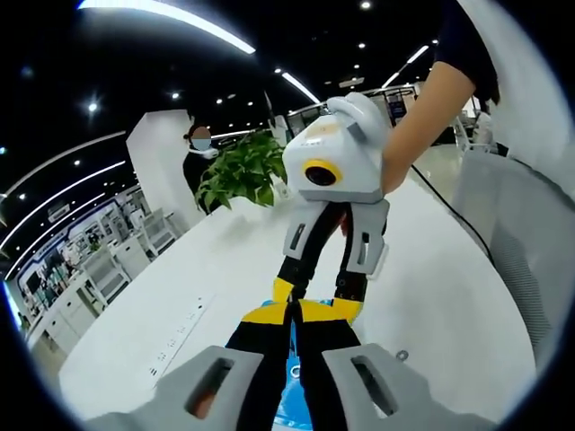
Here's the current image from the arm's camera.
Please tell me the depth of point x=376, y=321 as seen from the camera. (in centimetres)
21.3
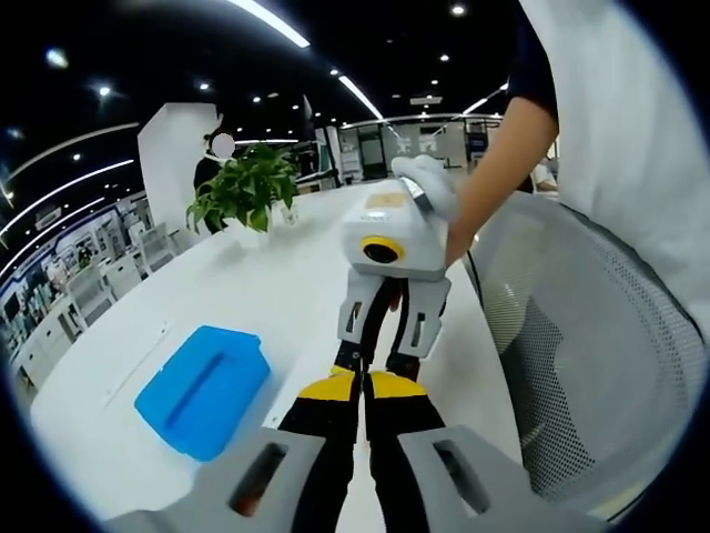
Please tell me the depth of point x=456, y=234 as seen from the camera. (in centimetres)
19.7
